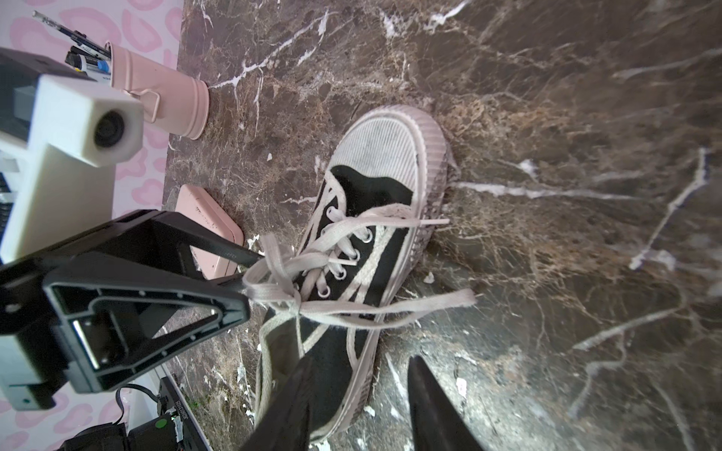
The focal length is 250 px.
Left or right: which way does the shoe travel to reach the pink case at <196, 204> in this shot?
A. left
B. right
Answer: A
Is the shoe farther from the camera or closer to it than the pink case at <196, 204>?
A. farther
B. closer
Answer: B
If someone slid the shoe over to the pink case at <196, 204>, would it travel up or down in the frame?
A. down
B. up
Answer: B
